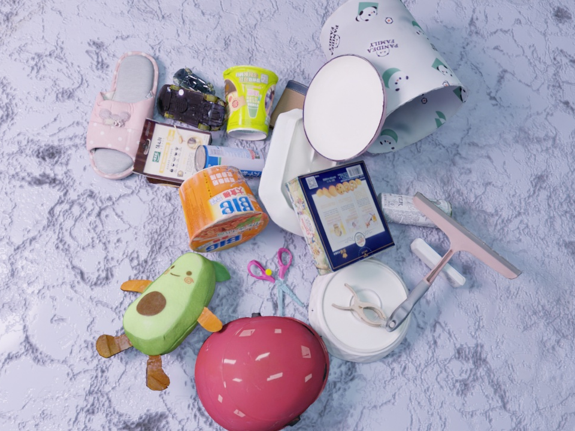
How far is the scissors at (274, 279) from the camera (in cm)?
104.8
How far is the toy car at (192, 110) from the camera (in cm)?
106.9
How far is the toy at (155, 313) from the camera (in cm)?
95.6
